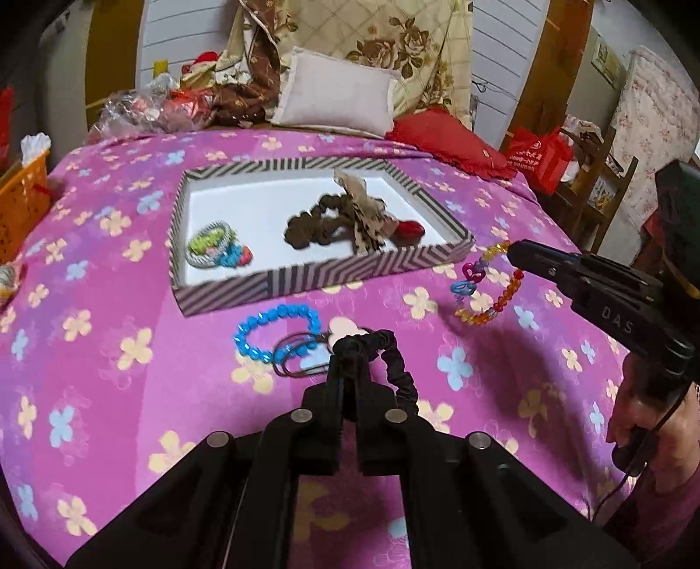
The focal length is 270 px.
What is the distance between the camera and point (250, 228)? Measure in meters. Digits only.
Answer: 0.284
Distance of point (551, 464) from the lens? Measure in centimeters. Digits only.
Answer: 15.8
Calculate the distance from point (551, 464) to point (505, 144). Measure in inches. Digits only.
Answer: 57.0
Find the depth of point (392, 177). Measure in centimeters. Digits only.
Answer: 41.8
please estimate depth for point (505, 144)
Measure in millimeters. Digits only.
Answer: 1071
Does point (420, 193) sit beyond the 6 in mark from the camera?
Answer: Yes.
